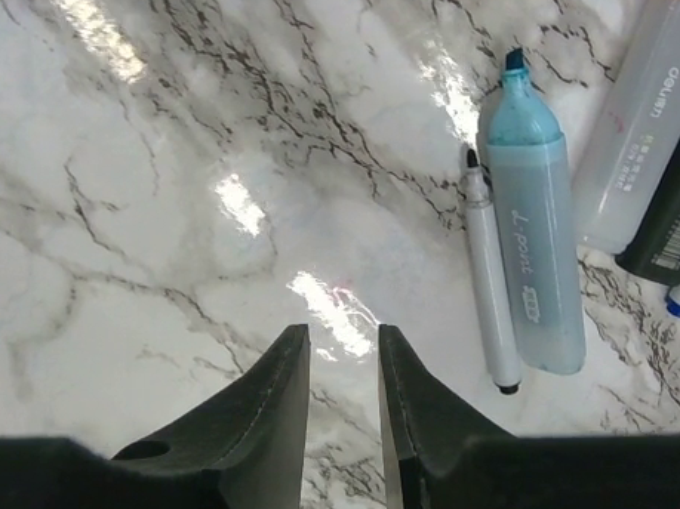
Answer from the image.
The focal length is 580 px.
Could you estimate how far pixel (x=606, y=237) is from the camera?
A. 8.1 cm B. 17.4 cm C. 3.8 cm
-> B
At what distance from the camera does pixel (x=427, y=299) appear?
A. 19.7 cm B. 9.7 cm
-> A
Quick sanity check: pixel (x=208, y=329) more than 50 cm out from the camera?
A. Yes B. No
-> B
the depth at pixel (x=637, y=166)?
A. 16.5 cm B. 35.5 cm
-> A
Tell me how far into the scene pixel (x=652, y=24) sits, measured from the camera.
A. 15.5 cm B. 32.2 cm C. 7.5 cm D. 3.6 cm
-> A
